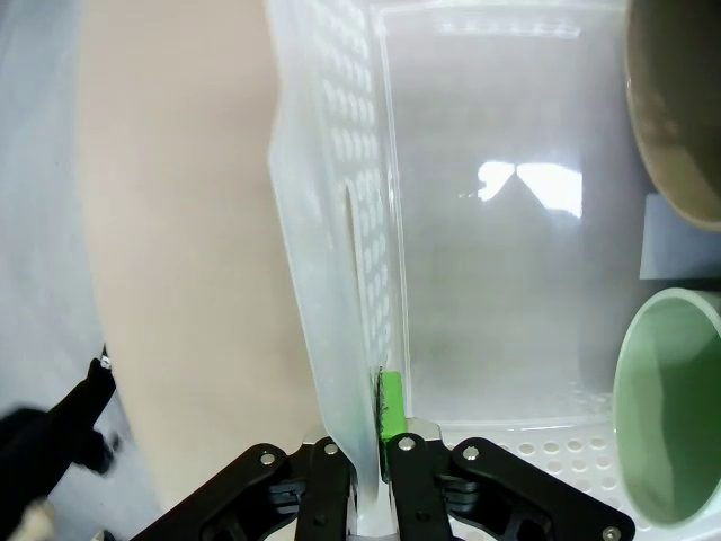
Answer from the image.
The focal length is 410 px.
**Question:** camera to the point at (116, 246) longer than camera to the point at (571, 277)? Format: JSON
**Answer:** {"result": true}

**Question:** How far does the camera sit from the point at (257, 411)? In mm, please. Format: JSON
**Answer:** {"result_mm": 205}

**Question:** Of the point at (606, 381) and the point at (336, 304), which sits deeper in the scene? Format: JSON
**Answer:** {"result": "point at (606, 381)"}

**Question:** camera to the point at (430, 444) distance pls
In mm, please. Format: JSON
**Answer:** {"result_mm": 106}

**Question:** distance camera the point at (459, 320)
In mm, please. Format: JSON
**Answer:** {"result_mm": 185}

